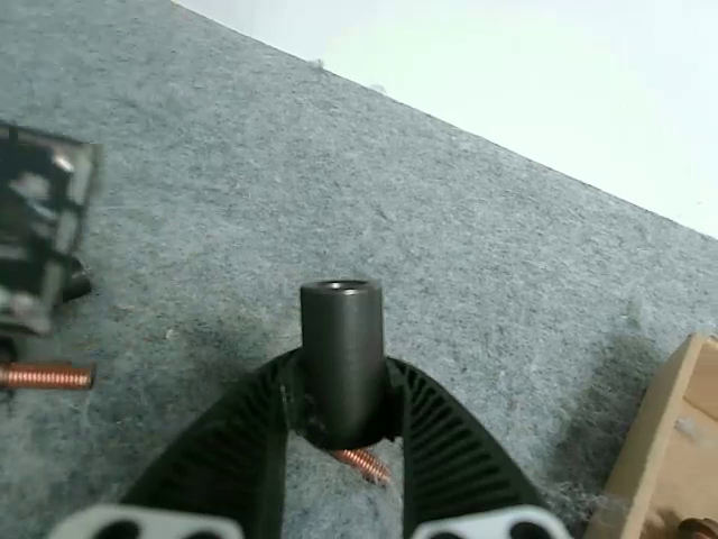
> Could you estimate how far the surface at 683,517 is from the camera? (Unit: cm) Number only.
21.9
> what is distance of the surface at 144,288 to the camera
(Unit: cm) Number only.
23.9
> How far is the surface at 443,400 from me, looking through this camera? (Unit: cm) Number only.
11.2
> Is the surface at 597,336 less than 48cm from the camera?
yes
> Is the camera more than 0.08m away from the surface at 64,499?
yes
